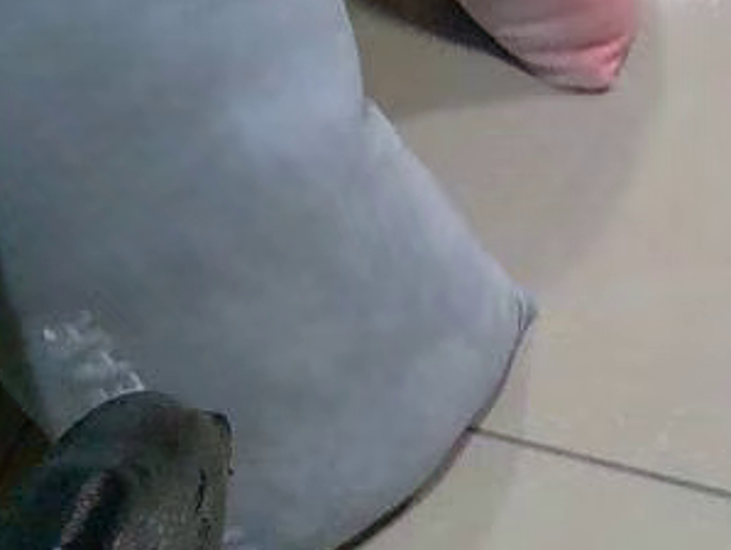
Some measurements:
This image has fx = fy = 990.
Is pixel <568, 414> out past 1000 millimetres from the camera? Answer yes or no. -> no
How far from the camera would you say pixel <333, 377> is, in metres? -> Somewhere near 0.44 metres.
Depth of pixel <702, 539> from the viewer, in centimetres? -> Maybe 48 centimetres.
